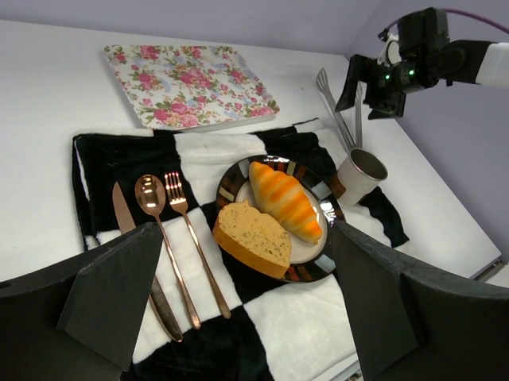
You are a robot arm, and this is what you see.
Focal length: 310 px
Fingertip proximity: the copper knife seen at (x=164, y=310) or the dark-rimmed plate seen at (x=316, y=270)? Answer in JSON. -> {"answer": "copper knife"}
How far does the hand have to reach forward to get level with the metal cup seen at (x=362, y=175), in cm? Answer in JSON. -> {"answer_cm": 26.6}
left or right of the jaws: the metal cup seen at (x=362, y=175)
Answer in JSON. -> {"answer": "right"}
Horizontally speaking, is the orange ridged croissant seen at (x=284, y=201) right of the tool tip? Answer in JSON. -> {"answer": true}
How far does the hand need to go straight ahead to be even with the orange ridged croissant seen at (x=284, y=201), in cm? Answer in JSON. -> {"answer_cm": 19.7}
